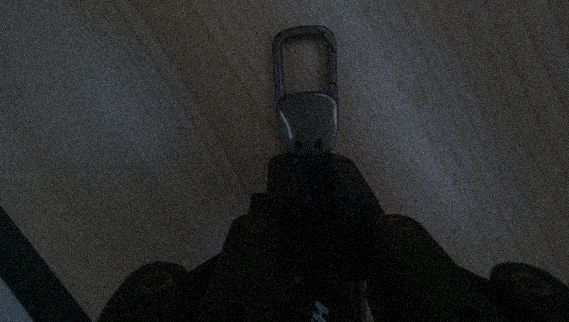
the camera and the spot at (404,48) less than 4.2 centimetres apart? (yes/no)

No.

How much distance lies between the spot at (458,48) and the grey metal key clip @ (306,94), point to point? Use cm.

About 5.9 centimetres.

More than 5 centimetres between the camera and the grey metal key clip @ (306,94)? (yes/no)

Yes.

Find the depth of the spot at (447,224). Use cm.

About 11.2 centimetres.

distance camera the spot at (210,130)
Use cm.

About 10.8 centimetres.

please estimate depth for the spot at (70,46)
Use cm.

About 10.4 centimetres.

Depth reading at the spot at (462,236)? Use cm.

About 11.2 centimetres.

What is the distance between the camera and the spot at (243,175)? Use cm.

About 11.0 centimetres.

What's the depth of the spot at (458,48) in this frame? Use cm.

About 10.1 centimetres.

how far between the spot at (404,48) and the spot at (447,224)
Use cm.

About 6.8 centimetres.

